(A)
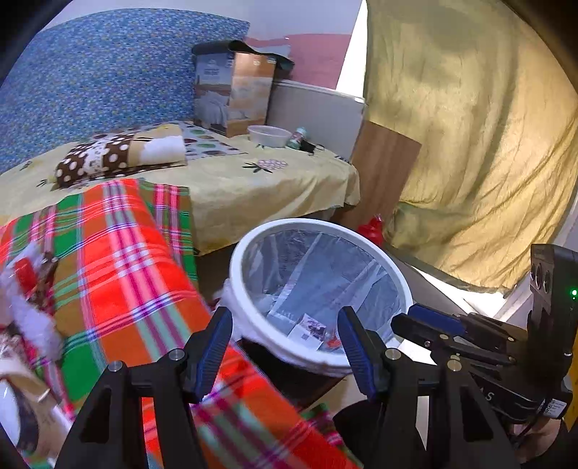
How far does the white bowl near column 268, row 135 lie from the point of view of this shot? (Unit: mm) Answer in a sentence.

The camera's distance to the white bowl near column 268, row 135 comes out to 969 millimetres.

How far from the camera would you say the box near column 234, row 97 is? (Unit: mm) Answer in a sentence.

The box near column 234, row 97 appears at a camera distance of 914 millimetres.

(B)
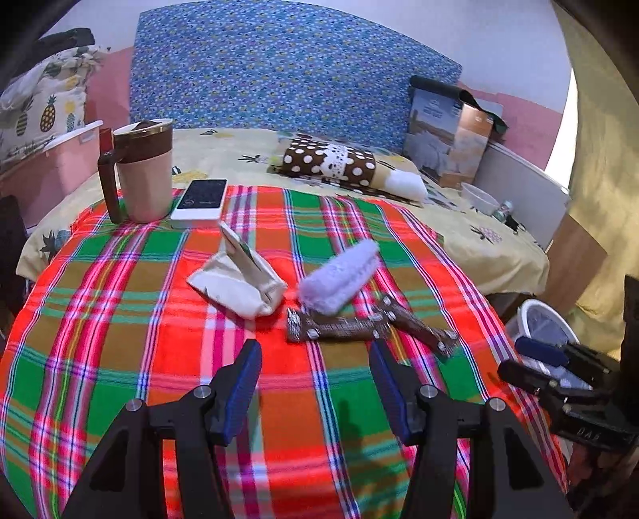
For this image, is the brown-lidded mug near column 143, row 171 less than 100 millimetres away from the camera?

no

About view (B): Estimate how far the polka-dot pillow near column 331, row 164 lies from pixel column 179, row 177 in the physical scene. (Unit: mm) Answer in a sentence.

The vector from pixel column 179, row 177 to the polka-dot pillow near column 331, row 164 has a length of 448 millimetres.

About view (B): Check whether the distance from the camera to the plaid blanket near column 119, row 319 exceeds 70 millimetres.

yes

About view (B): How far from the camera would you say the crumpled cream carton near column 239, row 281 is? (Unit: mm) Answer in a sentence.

In camera coordinates, the crumpled cream carton near column 239, row 281 has a depth of 202 millimetres.

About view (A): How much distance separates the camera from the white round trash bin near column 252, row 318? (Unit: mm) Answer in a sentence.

Relative to the camera, the white round trash bin near column 252, row 318 sits at a depth of 198 millimetres.

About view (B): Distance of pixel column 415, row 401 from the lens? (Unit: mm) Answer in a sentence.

The camera is separated from pixel column 415, row 401 by 72 millimetres.

